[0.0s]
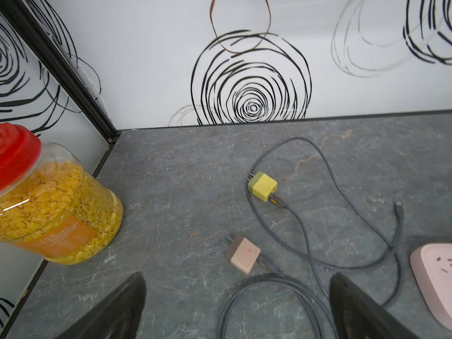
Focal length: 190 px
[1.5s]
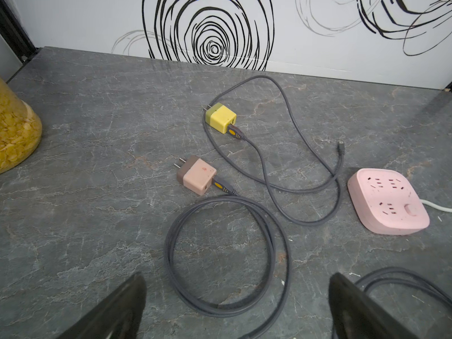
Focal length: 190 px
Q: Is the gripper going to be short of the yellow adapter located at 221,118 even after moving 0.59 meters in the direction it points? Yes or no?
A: no
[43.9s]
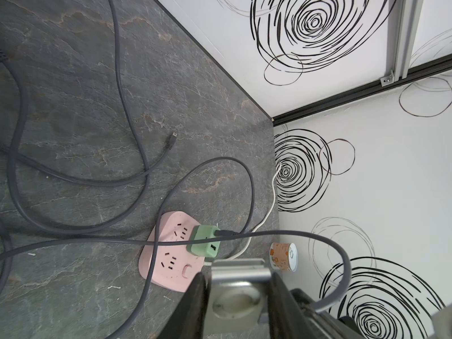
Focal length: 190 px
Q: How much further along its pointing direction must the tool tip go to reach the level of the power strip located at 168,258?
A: ~0.127 meters
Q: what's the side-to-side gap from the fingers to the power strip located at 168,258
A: left by 0.099 meters
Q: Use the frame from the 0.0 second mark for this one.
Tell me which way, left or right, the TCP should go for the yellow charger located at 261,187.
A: right
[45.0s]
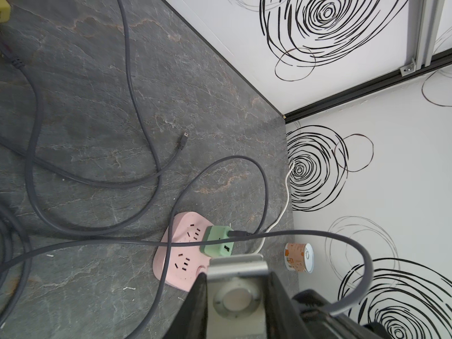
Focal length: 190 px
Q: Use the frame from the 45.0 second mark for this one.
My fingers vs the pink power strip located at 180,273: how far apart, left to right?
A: left by 0.079 meters
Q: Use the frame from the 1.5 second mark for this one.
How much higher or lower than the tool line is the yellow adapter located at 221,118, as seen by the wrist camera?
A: up by 0.013 meters
